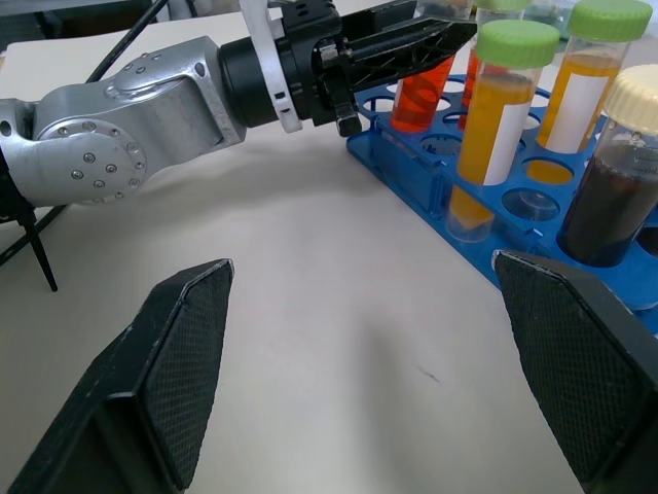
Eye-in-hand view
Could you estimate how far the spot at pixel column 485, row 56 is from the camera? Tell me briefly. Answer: Looks like 19.2 cm.
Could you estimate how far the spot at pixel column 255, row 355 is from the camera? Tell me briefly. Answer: Looks like 19.6 cm.
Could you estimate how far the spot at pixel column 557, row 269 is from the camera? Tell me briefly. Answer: Looks like 7.8 cm.
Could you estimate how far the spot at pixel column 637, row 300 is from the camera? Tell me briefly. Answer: Looks like 16.7 cm.
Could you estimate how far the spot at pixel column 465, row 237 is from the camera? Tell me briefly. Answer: Looks like 25.0 cm.
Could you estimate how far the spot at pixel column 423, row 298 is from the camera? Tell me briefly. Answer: Looks like 22.2 cm.
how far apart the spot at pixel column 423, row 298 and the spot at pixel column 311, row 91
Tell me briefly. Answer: Roughly 12.9 cm.
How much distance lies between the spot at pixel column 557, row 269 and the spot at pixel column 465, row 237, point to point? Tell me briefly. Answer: Estimated: 17.7 cm.
